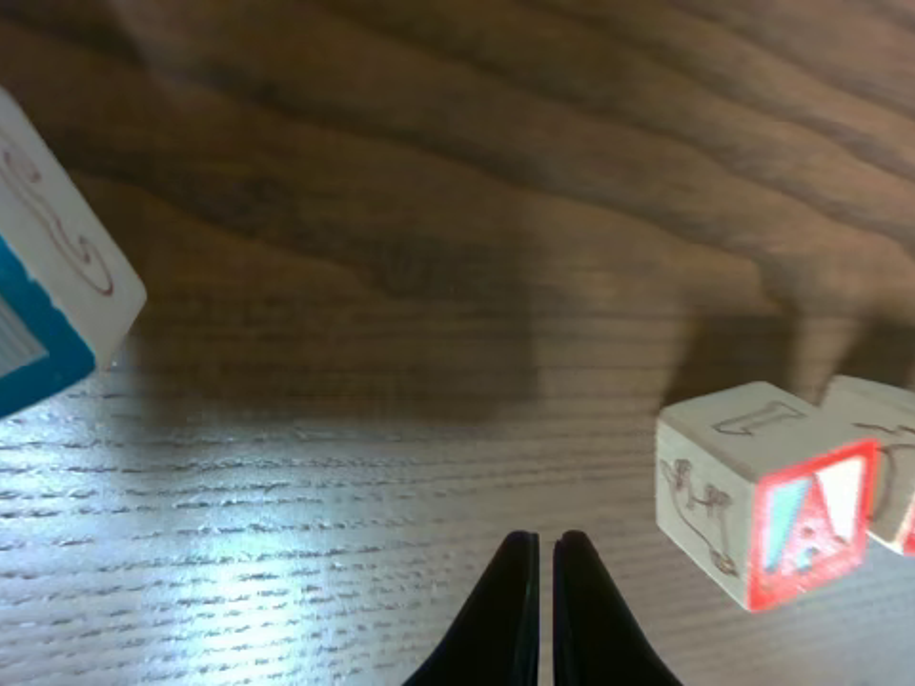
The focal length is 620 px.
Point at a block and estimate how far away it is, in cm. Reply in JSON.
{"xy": [763, 467], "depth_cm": 10.8}
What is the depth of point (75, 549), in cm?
9.1
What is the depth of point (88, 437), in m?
0.087
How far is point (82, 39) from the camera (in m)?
0.074
